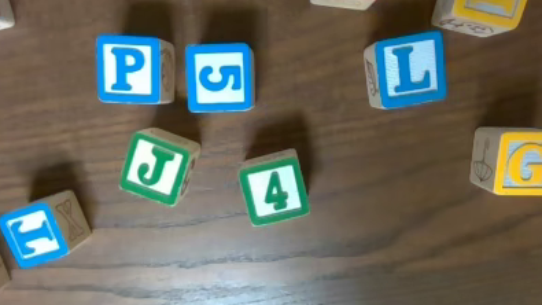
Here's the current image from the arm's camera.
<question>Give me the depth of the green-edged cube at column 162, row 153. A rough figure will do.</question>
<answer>22 centimeters</answer>
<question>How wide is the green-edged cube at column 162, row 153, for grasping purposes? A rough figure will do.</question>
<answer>3 centimeters</answer>
